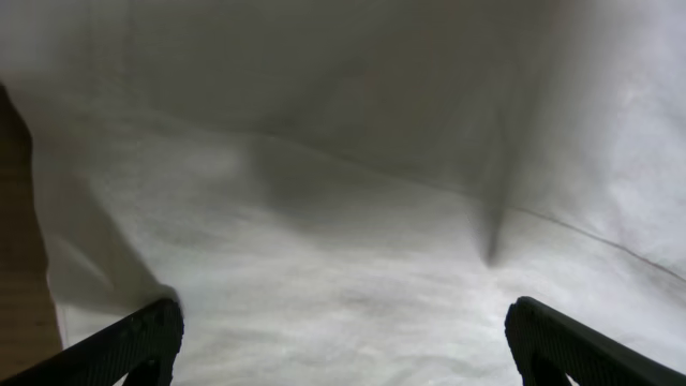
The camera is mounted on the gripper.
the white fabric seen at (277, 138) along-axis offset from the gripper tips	10 mm
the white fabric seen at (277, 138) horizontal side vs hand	Left
